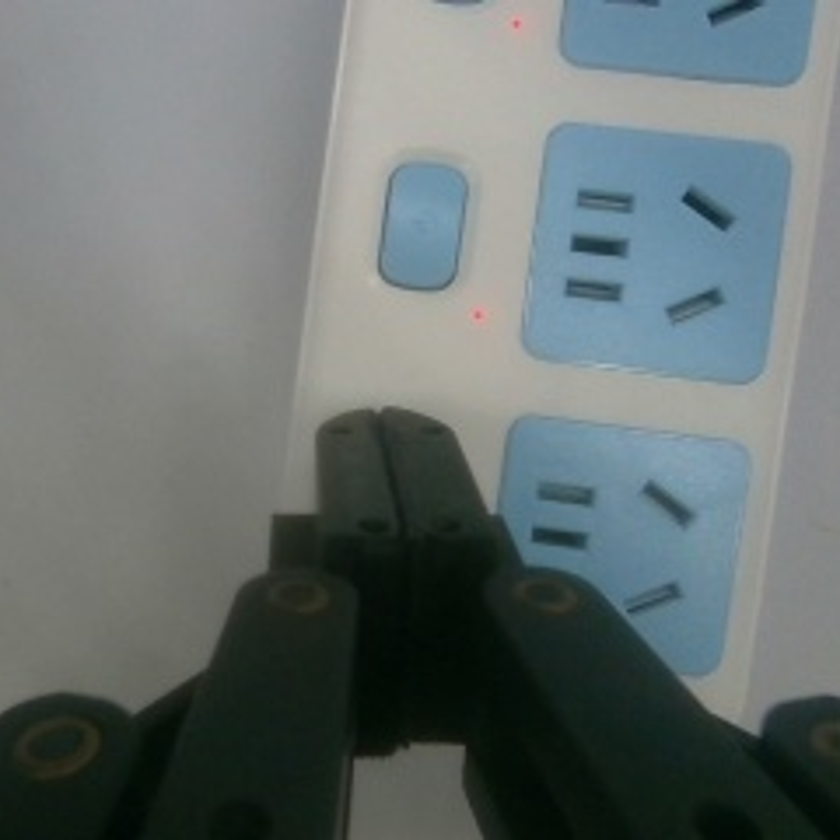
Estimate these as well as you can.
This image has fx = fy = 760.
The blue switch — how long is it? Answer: 2 cm
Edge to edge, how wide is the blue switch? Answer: 1 cm
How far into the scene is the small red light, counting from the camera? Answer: 11 cm
